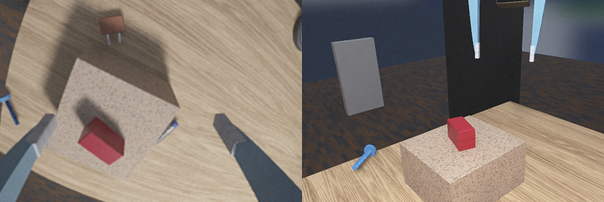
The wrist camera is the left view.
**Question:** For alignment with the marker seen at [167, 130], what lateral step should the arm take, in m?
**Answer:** right: 0.063 m

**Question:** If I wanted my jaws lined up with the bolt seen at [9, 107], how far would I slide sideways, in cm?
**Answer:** left: 28.3 cm

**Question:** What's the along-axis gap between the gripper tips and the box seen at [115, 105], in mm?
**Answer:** 134 mm

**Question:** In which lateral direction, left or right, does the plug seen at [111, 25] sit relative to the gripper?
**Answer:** left

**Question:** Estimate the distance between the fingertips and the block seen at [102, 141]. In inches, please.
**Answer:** 5.6 in

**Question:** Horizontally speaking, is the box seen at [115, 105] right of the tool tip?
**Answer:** no

